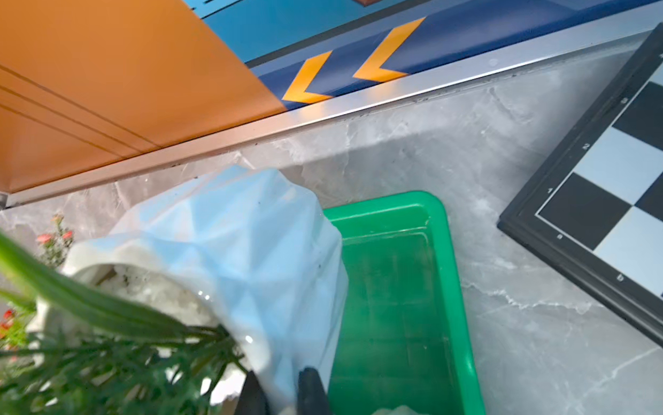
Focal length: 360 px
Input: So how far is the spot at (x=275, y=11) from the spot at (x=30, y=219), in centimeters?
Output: 53.8 centimeters.
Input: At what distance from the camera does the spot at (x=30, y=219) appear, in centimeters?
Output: 52.8 centimeters.
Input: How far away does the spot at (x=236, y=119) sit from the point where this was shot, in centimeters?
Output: 43.2 centimeters.
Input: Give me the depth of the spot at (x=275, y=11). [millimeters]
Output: 279 millimeters.
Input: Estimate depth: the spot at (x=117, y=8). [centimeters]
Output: 25.3 centimeters.
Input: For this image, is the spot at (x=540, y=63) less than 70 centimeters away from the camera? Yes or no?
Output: Yes.
